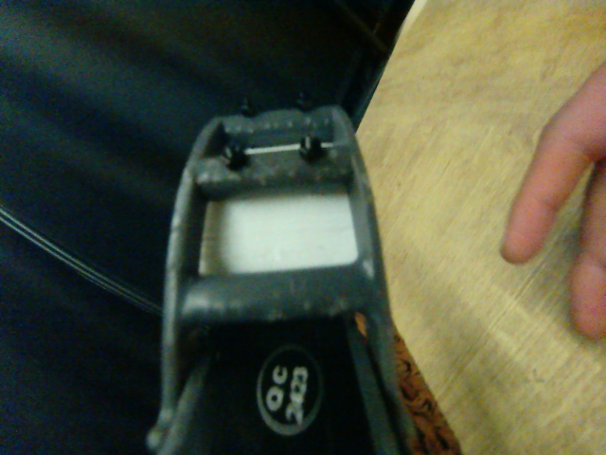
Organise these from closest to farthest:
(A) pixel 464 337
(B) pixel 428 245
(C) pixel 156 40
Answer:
(A) pixel 464 337, (B) pixel 428 245, (C) pixel 156 40

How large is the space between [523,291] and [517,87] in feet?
0.574

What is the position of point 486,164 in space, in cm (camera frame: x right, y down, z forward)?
(18.4, -3.3, 23.6)

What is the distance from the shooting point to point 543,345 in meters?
0.145

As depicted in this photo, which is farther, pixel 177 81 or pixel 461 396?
pixel 177 81

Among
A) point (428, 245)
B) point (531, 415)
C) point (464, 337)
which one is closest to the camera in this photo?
point (531, 415)

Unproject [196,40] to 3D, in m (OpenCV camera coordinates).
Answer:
(-0.167, -0.374, 0.663)

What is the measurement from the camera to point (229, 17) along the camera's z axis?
26.33 inches

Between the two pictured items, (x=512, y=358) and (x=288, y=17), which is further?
(x=288, y=17)

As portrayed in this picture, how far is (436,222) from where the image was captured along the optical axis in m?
0.274

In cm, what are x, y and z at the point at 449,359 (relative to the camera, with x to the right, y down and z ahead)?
(13.0, 11.2, 20.2)

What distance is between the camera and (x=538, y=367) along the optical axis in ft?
0.469

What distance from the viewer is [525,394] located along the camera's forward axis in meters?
0.143

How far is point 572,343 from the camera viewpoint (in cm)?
13.1

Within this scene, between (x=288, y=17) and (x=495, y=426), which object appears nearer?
(x=495, y=426)

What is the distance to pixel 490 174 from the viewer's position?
0.227 meters

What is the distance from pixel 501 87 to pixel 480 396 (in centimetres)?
25.3

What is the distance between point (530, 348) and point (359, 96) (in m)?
0.689

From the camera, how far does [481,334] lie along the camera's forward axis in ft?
0.607

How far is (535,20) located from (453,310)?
26.4 centimetres

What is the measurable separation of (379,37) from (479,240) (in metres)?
0.652

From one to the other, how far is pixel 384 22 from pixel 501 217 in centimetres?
63.8

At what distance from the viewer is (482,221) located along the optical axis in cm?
21.8
